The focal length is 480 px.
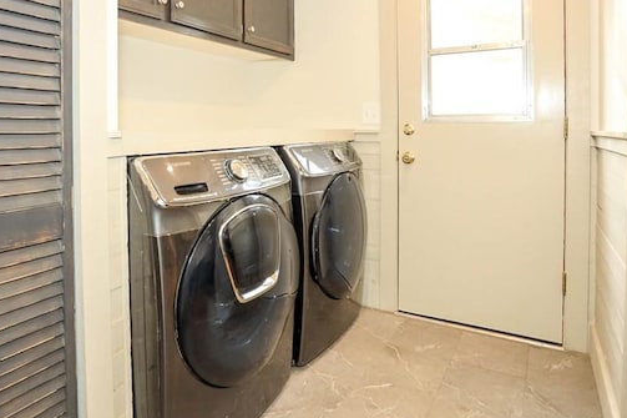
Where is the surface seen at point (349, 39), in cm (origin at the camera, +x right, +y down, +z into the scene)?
(19, -90, 254)

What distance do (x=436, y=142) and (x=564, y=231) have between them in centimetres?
69

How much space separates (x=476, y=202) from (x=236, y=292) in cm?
145

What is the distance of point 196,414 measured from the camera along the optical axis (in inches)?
50.1

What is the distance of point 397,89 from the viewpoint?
7.97 ft

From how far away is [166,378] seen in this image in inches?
46.6

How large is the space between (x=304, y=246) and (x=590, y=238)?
1.25 metres

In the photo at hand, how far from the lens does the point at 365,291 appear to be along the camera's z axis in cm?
263

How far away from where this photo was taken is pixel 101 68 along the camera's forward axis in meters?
1.07

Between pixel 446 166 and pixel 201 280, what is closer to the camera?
pixel 201 280

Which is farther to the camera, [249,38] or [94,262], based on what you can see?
[249,38]

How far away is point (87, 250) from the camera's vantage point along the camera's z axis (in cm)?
105

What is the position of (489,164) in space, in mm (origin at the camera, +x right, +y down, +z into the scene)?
(824, -211, 2275)

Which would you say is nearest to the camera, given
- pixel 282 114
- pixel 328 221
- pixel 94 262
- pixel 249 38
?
pixel 94 262

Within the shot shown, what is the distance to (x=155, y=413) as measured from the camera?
1.20 metres

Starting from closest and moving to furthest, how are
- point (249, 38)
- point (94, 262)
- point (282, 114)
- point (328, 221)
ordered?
point (94, 262), point (328, 221), point (249, 38), point (282, 114)

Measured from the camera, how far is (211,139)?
1.40 m

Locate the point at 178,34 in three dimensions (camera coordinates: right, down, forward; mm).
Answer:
(-570, -737, 1987)

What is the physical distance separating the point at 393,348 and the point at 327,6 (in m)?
1.79

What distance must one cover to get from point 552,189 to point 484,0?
93 centimetres

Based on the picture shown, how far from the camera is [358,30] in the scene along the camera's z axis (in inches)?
98.9

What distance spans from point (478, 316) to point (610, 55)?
1.26m
